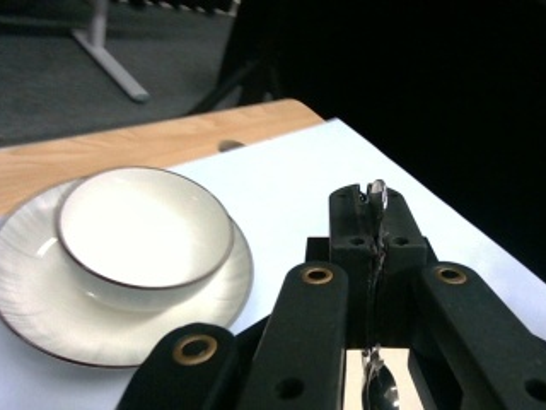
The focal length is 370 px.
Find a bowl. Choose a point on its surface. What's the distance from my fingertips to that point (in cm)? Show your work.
Where the fingertips would meet: at (359, 229), depth ≈ 11.4 cm
Bowl: at (145, 224), depth ≈ 29.8 cm
Forward = object depth − fingertip depth = 29.8 − 11.4 = 18.4 cm
Right of the fingertips ≈ -15.6 cm
Down from the fingertips ≈ 0.8 cm
Distance = √(forward² + right² + down²) = √(18.4² + (-15.6)² + 0.8²) = 24.1 cm
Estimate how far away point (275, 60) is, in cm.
154.0
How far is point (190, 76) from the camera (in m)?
1.80
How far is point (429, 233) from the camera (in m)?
0.55
